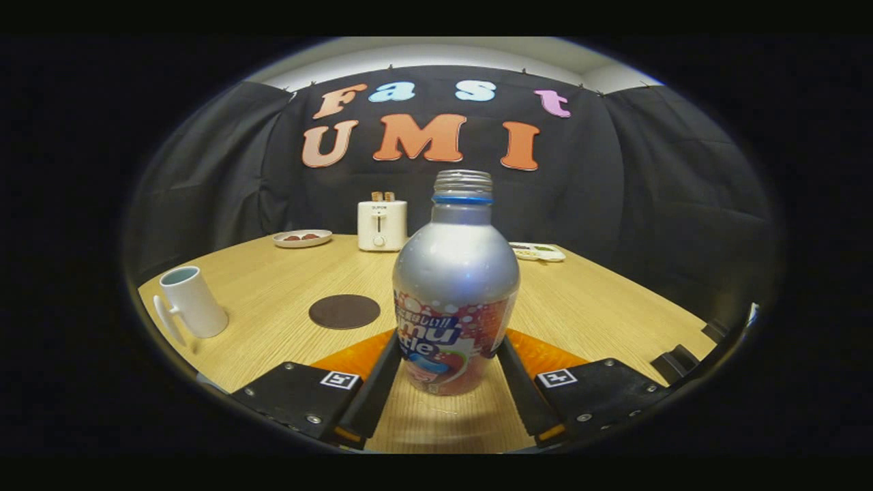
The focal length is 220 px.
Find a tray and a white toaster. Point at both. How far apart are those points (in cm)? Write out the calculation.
Tray: pixel (539, 252), depth ~ 64.6 cm
White toaster: pixel (382, 224), depth ~ 61.9 cm
Difference in the image plane ~ 48.8 cm
Depth difference = 64.6 - 61.9 = 2.7 cm
Straight-line distance = sqrt(difference in the image plane**2 + depth difference**2) = sqrt(48.8**2 + 2.7**2) = 48.9 cm
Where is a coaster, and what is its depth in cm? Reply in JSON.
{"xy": [344, 311], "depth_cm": 26.7}
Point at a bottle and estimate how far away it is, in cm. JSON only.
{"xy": [455, 286], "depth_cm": 9.3}
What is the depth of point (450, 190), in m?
0.101
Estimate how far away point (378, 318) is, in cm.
26.3
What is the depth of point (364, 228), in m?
0.613
